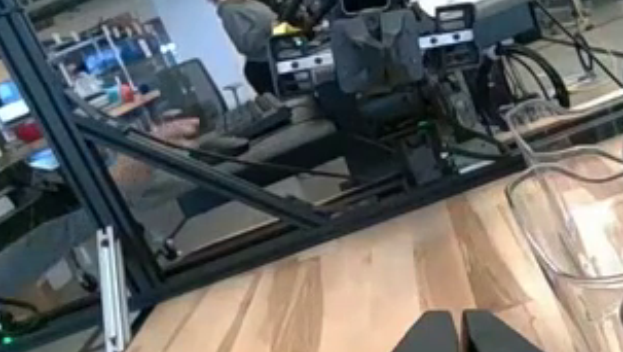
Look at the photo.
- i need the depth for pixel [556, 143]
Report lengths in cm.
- 73.6 cm.
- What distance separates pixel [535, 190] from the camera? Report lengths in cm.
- 65.4 cm.
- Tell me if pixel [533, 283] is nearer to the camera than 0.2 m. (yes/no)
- No.
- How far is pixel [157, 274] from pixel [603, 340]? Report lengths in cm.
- 56.8 cm.
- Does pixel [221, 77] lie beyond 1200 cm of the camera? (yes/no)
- No.
